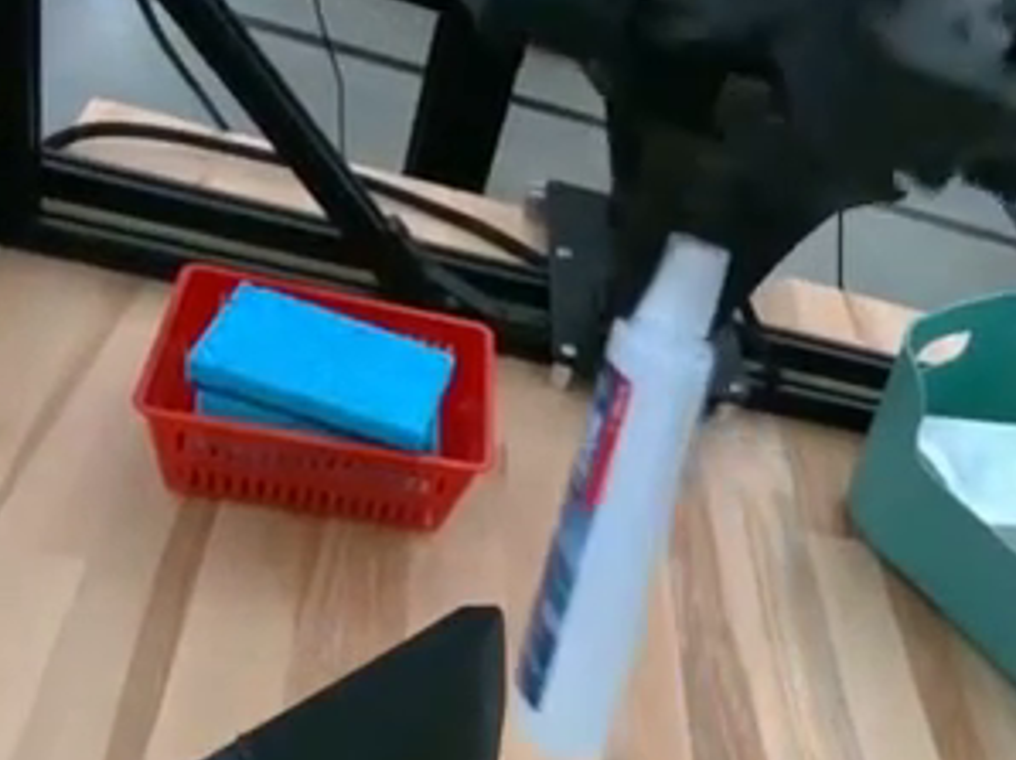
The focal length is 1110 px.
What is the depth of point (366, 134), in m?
2.464
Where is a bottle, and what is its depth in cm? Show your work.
Location: (656, 376)
Edges: (549, 754), (695, 239)
Apparent size = √((695 - 549)² + (754 - 239)²) = 535 px
Physical size ≈ 18.0 cm
Depth = focal length × physical size / apparent size = 1110 × 18.0 / 535 = 37.3 cm
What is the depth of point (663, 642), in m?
0.542
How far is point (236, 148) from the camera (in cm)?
71.8
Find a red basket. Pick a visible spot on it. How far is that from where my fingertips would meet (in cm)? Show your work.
Where the fingertips would meet: at (783, 659), depth ≈ 10.9 cm
Red basket: at (233, 461), depth ≈ 48.9 cm
Forward = object depth - fingertip depth = 48.9 - 10.9 = 38.0 cm
Right of the fingertips ≈ -20.6 cm
Down from the fingertips ≈ -2.2 cm
Total distance = √(forward² + right² + down²) = √(38.0² + (-20.6)² + (-2.2)²) = 43.3 cm
